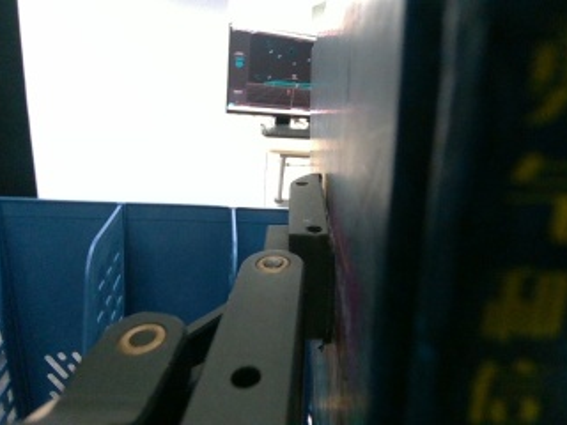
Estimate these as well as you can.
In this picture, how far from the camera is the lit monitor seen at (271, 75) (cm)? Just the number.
164.1
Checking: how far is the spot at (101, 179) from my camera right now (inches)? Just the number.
60.2
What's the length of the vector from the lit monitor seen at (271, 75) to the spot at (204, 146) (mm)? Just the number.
414
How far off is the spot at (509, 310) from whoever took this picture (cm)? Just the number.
4.1
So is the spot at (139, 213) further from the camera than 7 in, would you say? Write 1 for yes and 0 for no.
1
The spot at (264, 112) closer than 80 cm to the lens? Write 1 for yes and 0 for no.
0
